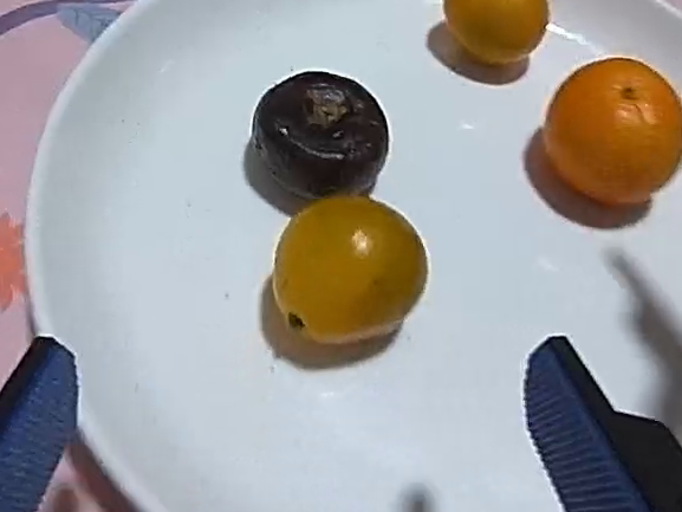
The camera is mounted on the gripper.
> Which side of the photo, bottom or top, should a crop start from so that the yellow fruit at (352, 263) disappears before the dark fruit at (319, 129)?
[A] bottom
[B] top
[A]
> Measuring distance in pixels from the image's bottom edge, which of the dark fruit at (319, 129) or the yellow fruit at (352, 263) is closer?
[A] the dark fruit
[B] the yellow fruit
[B]
